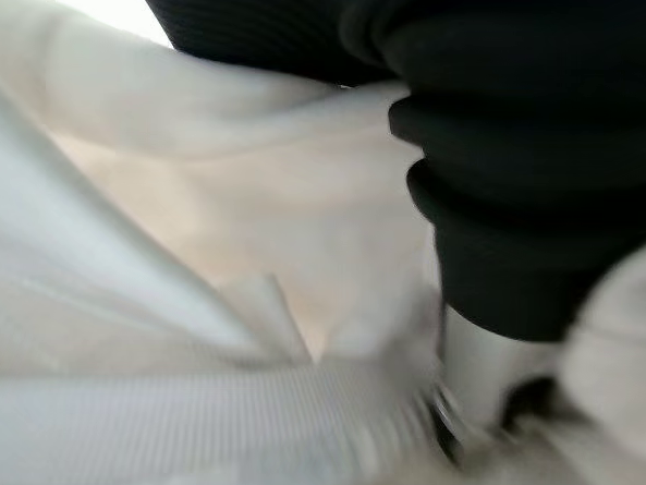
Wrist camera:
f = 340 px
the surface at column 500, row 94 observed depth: 3 in
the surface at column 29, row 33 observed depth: 3 in
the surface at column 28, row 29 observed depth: 3 in
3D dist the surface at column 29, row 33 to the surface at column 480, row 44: 4 in
